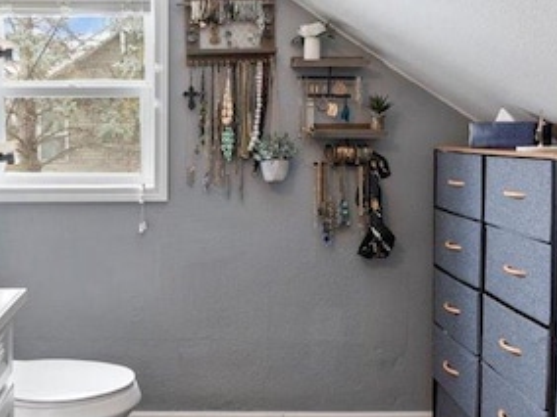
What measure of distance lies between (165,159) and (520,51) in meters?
1.35

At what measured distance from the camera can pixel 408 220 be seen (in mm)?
2751

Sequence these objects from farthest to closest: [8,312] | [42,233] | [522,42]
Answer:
[42,233] > [522,42] > [8,312]

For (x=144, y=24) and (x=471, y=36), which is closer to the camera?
(x=471, y=36)

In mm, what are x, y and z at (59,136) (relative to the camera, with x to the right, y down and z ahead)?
(-934, -308, 2589)

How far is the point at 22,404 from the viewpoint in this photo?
1.82 meters

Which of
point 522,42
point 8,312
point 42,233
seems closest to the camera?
point 8,312

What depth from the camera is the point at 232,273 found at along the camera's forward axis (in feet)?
8.76

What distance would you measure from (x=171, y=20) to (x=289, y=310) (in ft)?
4.24

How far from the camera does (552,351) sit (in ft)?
6.16

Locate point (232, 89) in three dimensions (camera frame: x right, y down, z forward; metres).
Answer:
(-0.19, -0.49, 2.57)

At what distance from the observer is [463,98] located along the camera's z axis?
8.33ft

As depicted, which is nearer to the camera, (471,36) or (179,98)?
(471,36)

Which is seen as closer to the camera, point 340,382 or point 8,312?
point 8,312

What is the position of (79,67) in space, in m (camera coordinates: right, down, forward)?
(-0.85, -0.60, 2.57)

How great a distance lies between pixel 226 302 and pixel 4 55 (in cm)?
134

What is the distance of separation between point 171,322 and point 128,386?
0.64 meters

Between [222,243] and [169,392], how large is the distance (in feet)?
2.17

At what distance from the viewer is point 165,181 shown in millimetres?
2568

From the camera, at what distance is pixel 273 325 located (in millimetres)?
2721

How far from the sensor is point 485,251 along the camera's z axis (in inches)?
89.2

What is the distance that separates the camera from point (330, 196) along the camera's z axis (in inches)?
106

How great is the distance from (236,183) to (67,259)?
30.2 inches
